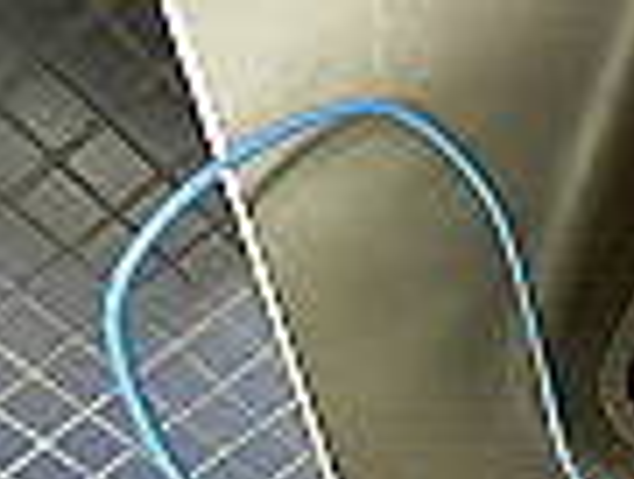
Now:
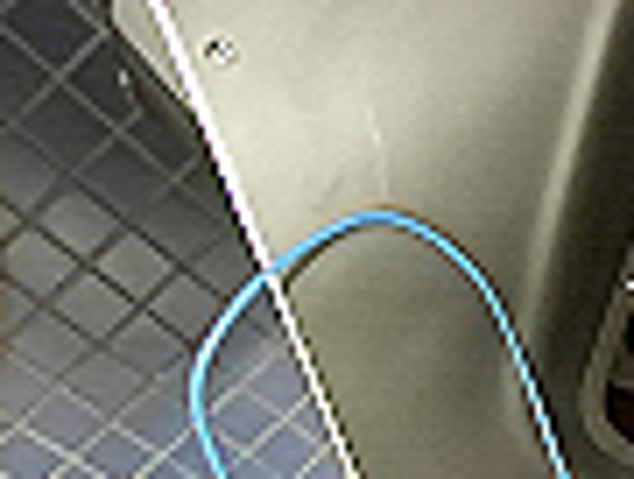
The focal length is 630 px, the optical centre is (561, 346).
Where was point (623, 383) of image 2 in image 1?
out of view
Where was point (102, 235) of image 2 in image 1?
[75, 129]
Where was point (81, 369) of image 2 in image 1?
[46, 277]
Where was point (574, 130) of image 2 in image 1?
[631, 29]
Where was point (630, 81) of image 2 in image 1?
out of view
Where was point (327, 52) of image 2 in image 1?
out of view
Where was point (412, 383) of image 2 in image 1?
[396, 330]
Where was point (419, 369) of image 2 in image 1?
[407, 314]
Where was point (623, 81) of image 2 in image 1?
out of view
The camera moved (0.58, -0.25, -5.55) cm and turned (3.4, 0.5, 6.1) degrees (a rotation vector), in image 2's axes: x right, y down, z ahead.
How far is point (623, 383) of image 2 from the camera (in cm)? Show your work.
In image 1: out of view, so can't triangulate
Depth by eye ≈ 35.6 cm
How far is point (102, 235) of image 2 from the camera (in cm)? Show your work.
In image 1: (75, 129)
Lens distortion: small
Without the rotation = (75, 129) rotated by (-3.4, -0.5, -6.1) degrees = (56, 221)
Parallax in x = 56 - 102 = -46 px
Pixels from centre = 56 - 561 = -505 px
Depth = (focal length * move right - pixels from centre * move ahead) / parallax = (630 * 0.58 - (-505) * (-5.55)) / (-46) = (365.4 - 2802.75) / (-46) = -2437.35 / (-46) = 53.0 cm
